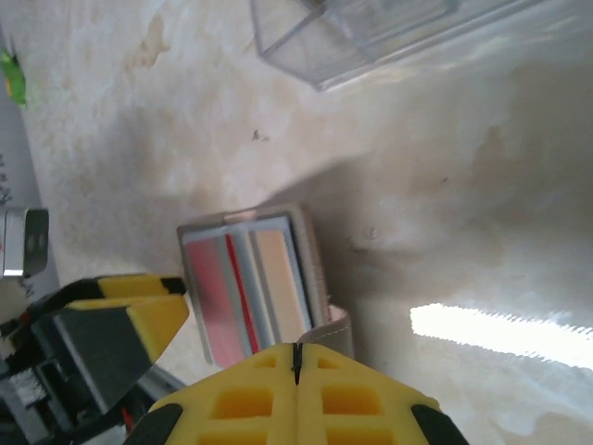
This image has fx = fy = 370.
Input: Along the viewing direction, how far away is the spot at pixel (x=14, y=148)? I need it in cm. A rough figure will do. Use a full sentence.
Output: The z-distance from the camera to the spot at pixel (x=14, y=148) is 64cm.
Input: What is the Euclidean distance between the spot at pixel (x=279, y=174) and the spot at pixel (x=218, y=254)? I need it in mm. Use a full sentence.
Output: In the real scene, the spot at pixel (x=279, y=174) and the spot at pixel (x=218, y=254) are separated by 57mm, point to point.
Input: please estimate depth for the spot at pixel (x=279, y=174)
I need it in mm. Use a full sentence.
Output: The spot at pixel (x=279, y=174) has a depth from the camera of 187mm.
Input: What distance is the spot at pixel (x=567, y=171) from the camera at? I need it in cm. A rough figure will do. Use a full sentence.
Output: The camera sees the spot at pixel (x=567, y=171) at a depth of 10cm.
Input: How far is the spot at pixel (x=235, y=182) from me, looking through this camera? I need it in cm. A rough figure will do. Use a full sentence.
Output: The spot at pixel (x=235, y=182) is at a depth of 21cm.
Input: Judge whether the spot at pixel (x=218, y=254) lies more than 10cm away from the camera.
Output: Yes
